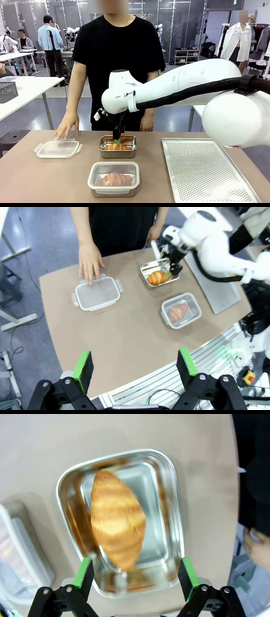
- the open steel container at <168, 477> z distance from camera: 16cm
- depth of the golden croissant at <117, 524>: 17cm
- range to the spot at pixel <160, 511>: 21cm
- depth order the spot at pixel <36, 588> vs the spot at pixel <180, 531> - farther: the spot at pixel <36, 588>
